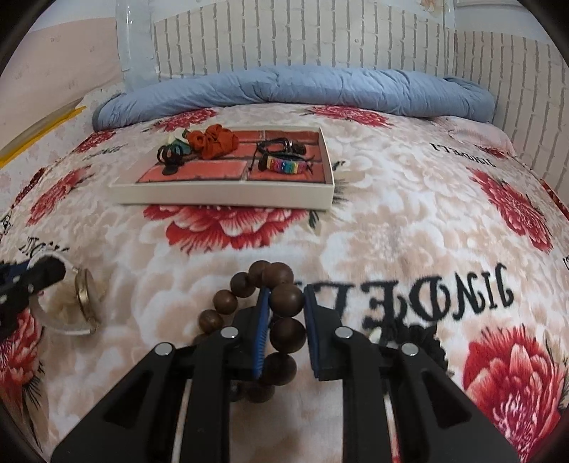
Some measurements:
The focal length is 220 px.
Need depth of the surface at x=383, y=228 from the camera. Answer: About 9.2 inches.
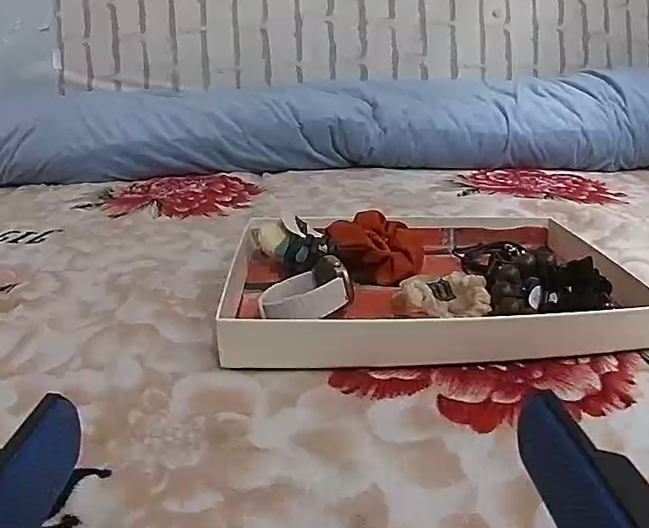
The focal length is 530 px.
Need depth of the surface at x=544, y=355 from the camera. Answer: About 13.6 inches.
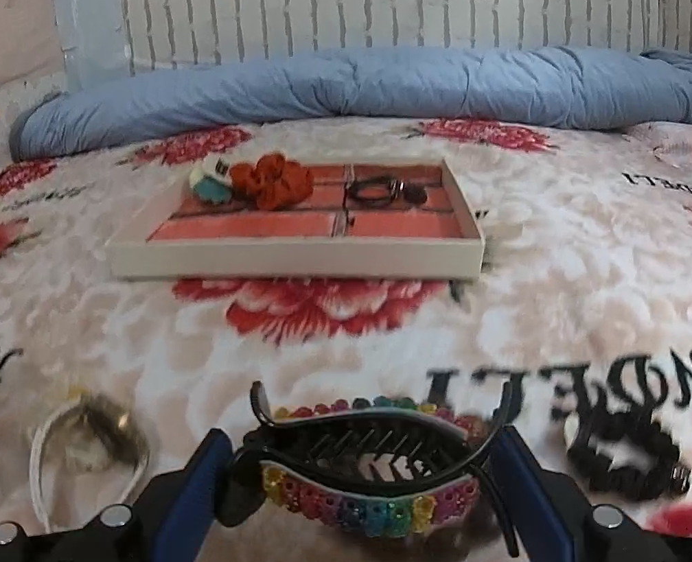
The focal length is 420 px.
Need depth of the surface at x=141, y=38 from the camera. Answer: About 45.9 inches.
